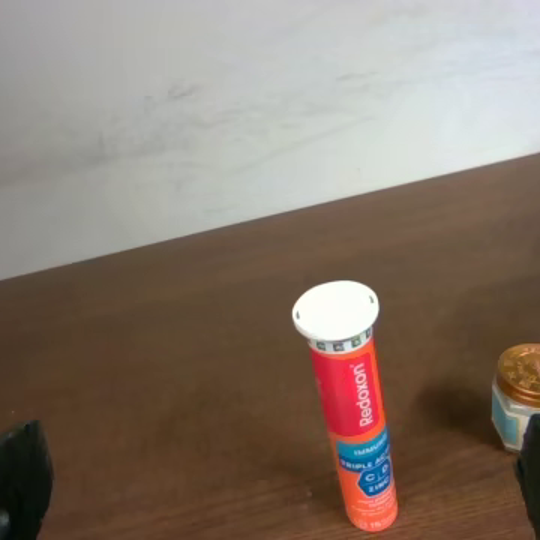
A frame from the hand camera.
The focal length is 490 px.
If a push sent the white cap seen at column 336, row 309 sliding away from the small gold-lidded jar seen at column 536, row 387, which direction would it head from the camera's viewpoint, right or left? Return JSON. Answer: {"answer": "left"}
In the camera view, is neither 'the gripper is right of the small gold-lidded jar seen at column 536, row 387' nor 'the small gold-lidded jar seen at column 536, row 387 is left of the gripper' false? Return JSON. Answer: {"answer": "no"}
